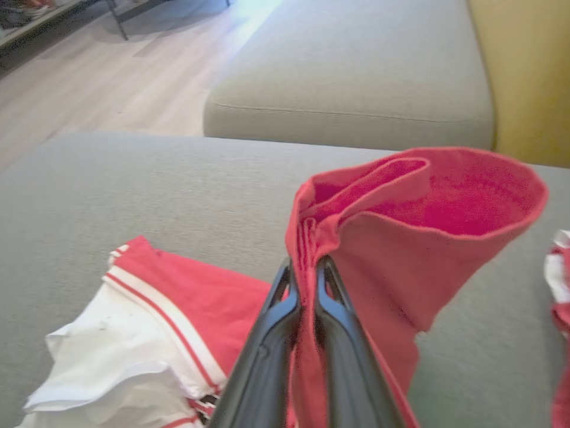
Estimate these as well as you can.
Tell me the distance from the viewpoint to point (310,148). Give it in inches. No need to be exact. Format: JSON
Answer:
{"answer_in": 16}
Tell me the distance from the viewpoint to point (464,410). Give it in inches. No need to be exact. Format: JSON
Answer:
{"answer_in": 7}
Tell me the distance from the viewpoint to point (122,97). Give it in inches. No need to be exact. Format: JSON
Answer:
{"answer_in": 56}
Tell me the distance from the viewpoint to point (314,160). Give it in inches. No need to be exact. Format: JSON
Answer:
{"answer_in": 15}
